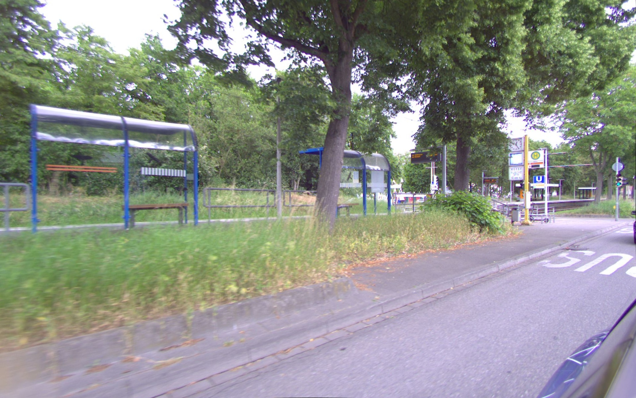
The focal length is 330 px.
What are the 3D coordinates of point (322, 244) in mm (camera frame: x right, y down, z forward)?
(185, 1012, 7028)

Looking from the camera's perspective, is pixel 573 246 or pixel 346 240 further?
pixel 573 246

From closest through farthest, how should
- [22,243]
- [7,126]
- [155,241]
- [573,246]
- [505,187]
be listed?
[155,241] < [22,243] < [573,246] < [7,126] < [505,187]

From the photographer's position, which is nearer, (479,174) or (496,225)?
(496,225)

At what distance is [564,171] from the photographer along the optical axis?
6866 centimetres

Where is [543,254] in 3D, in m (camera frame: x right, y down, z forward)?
(6.23, 1.53, 8.90)

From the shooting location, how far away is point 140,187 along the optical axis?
1871 centimetres

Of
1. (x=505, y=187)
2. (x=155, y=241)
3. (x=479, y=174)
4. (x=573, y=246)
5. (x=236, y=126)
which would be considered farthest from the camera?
(x=505, y=187)

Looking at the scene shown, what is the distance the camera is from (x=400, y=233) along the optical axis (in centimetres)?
878

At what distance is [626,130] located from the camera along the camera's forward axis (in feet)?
77.6

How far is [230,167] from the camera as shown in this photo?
24.4 m

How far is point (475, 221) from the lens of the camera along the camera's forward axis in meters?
11.2

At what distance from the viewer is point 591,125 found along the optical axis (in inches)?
1125

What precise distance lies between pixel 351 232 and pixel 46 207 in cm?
1408

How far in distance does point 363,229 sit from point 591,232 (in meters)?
11.1

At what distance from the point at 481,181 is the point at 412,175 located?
1510cm

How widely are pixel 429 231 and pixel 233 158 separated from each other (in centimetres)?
1659

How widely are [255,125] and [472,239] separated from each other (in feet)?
52.4

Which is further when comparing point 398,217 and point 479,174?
point 479,174

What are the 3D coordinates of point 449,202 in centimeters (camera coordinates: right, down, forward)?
(501, 25, 1215)

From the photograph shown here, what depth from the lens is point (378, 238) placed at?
7.86 metres

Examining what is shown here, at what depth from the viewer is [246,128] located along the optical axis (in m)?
22.7

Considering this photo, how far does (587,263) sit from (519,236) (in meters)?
4.35
